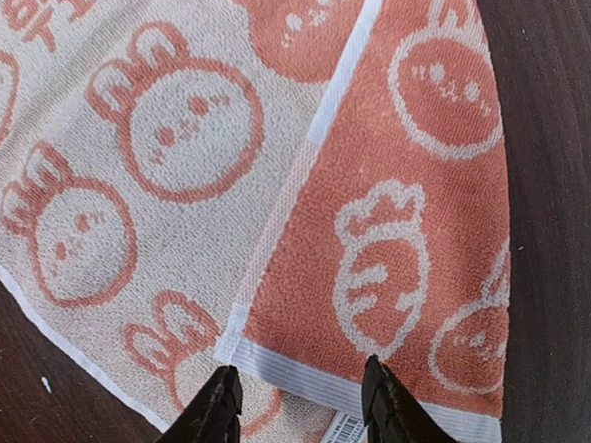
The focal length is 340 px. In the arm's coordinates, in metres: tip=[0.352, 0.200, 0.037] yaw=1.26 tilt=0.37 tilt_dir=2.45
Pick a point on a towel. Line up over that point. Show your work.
Towel: pixel (380, 258)
Spot straight below the gripper: (292, 343)
Gap right in the image ≈ 0.032 m
Gap up in the image ≈ 0.030 m
Image right, in the arm's axes = (cos(yaw), sin(yaw)) = (cos(1.26), sin(1.26)) = (0.306, 0.952)
Image up, in the arm's axes = (-sin(yaw), cos(yaw)) = (-0.952, 0.306)
Move = gap right * image right + gap up * image up = 0.032 * (0.306, 0.952) + 0.030 * (-0.952, 0.306) = (-0.019, 0.040) m
Target = tip + move = (0.352, 0.200) + (-0.019, 0.040) = (0.333, 0.240) m
Distance to move = sqrt((-0.019)^2 + 0.040^2) = 0.044 m
Lined up before moving (within 0.02 m)? 0.044 >= 0.02, so no
